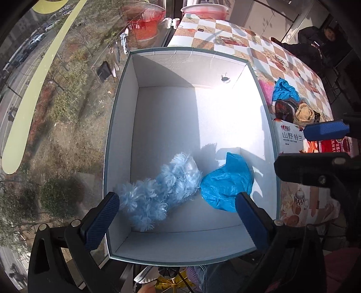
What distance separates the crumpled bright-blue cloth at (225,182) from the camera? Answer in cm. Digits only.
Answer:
18
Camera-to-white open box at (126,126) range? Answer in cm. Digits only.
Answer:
20
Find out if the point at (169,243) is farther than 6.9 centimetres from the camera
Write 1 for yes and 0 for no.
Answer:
1
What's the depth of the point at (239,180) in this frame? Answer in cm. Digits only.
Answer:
18
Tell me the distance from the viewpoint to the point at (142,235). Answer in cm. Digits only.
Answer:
18
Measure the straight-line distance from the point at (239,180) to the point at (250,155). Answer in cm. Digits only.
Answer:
6
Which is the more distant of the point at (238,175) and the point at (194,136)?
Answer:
point at (194,136)
